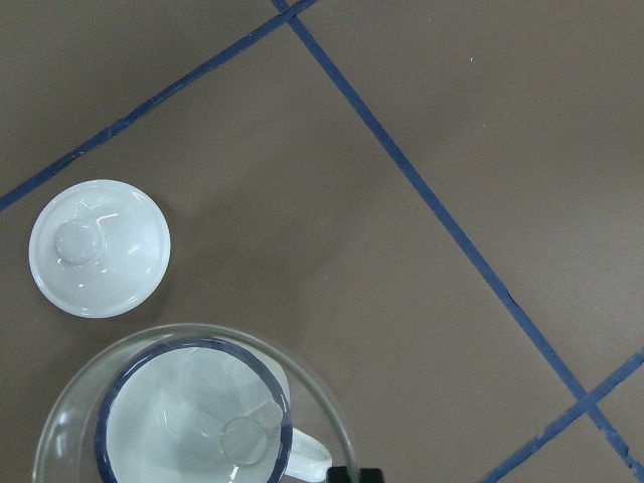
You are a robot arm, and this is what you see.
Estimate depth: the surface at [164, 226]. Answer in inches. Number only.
14
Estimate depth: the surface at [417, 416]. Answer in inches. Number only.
14
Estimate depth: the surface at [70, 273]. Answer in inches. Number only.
14
